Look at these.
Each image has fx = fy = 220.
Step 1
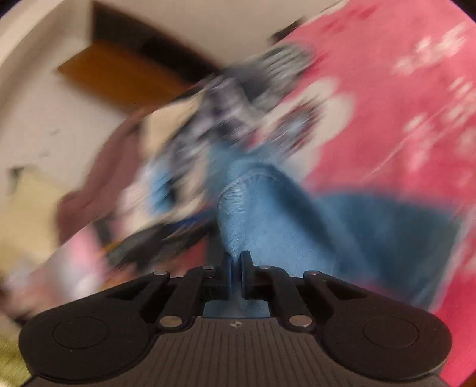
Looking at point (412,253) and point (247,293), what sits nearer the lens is point (247,293).
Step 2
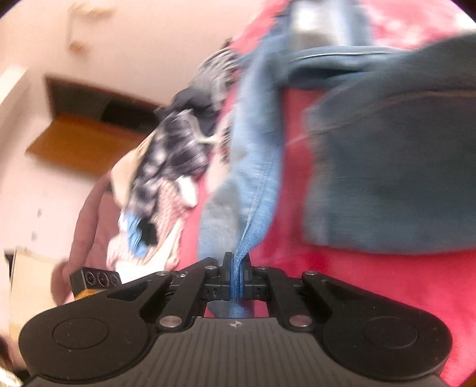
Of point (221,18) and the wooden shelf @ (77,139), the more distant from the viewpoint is the wooden shelf @ (77,139).
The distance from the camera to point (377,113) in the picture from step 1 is 8.2 inches.
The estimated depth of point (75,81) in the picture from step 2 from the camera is 62.6 inches.
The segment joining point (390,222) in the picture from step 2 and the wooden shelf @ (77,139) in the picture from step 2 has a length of 108.4 inches.
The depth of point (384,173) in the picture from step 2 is 4.6 inches.
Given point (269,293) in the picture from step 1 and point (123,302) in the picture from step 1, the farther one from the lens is point (269,293) in the picture from step 1.
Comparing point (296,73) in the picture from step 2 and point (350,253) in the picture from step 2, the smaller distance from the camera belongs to point (350,253) in the picture from step 2.
